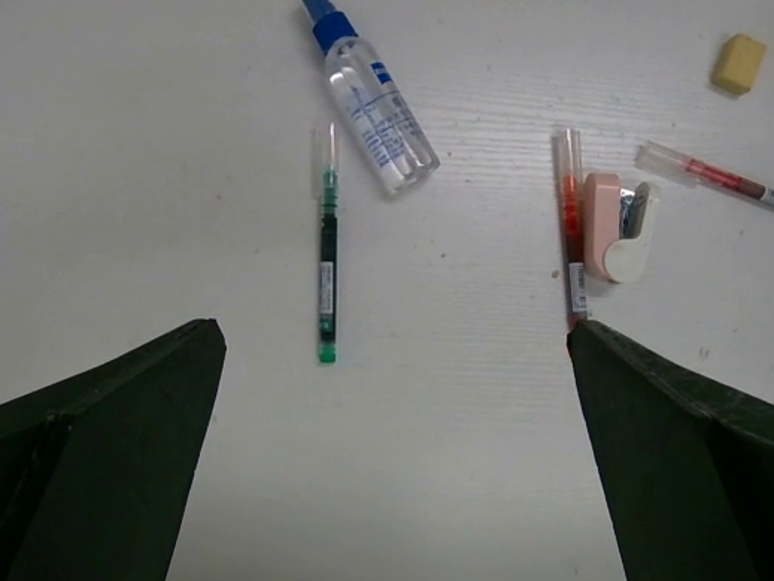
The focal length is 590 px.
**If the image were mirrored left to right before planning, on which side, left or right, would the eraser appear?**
left

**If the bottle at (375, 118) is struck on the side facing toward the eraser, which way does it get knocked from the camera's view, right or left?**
left

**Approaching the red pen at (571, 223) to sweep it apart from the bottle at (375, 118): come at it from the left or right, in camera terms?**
left

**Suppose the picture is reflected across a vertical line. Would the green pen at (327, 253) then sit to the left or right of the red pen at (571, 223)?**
right

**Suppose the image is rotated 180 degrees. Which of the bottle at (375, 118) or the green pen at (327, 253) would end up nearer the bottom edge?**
the bottle

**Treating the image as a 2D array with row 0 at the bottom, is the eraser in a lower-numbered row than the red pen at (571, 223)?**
no

